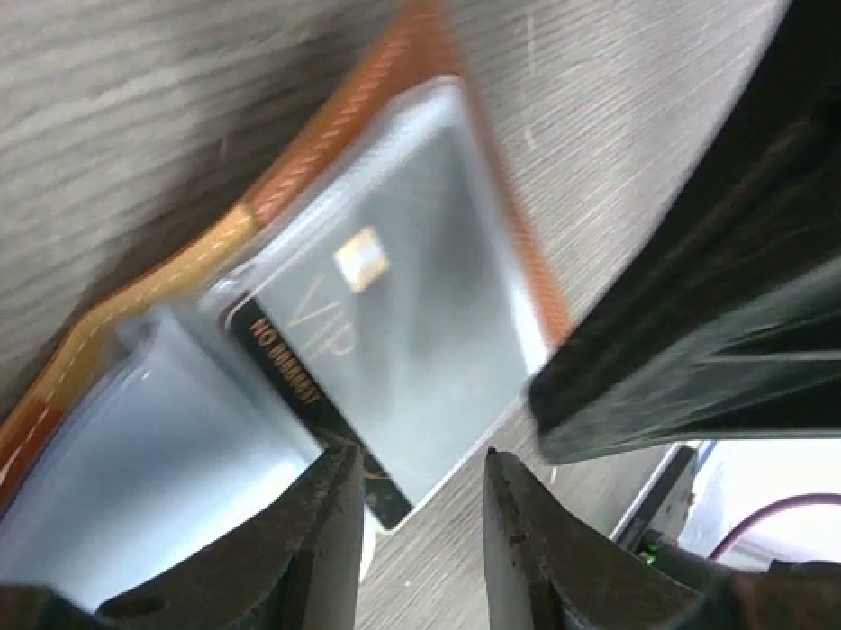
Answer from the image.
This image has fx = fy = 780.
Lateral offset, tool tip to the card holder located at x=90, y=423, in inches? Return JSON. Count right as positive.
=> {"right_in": -1.9}
